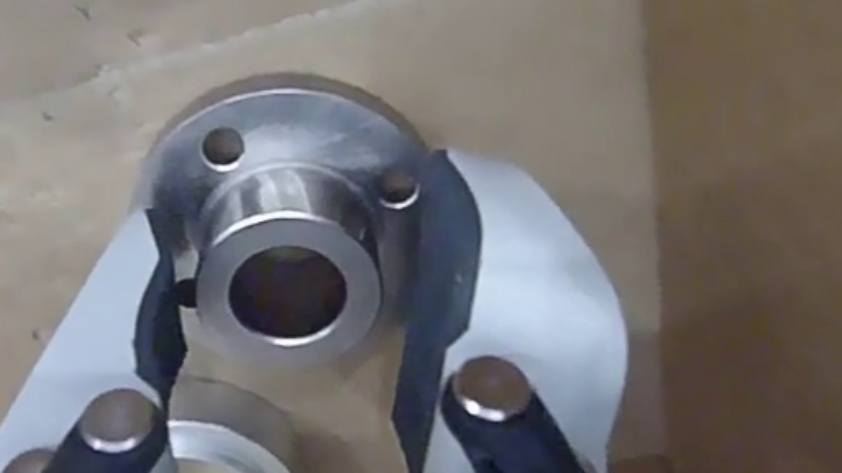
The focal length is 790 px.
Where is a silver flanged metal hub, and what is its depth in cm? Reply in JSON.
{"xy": [288, 183], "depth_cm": 12.6}
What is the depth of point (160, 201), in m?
0.134
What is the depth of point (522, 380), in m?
0.090
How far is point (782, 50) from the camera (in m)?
0.085
